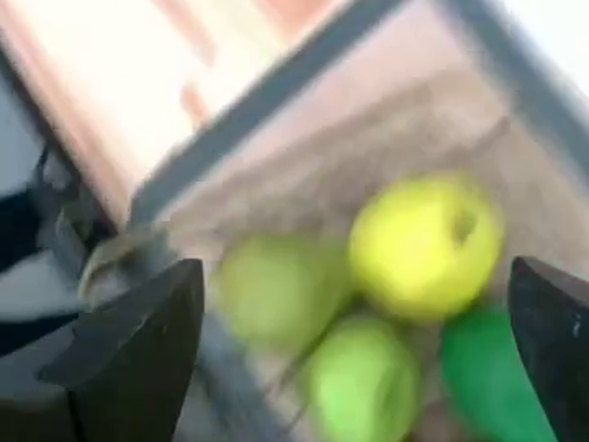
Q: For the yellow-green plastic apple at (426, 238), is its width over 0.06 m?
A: Yes.
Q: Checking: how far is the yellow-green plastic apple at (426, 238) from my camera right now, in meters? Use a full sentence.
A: The camera's distance to the yellow-green plastic apple at (426, 238) comes out to 0.262 m.
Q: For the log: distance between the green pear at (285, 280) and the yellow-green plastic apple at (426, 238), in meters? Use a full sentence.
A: The green pear at (285, 280) and the yellow-green plastic apple at (426, 238) sit about 0.079 m from each other.
